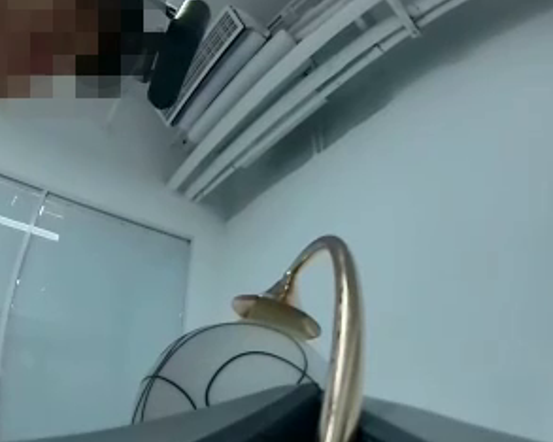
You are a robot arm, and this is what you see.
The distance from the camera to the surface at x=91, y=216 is 189.1cm.
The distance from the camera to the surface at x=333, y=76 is 152.9cm.
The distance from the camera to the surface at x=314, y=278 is 151.1cm.
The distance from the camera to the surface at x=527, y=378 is 61.2cm.
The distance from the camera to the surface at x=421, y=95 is 138.5cm.
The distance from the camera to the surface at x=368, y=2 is 116.0cm.
